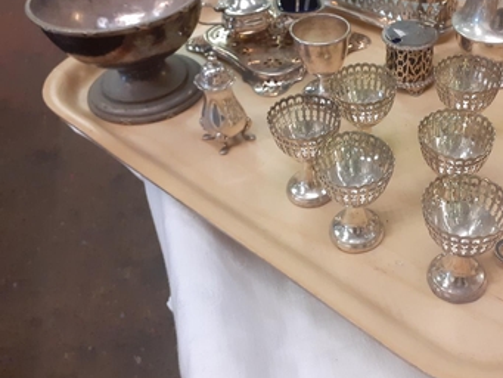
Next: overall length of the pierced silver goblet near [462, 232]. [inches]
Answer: 3 inches
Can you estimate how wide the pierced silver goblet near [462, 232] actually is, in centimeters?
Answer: 5 centimeters
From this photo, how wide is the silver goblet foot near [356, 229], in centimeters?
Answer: 3 centimeters
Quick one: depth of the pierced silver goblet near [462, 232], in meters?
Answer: 0.56 meters
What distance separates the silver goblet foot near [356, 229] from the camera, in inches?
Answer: 23 inches
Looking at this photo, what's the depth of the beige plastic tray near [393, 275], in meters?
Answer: 0.56 meters
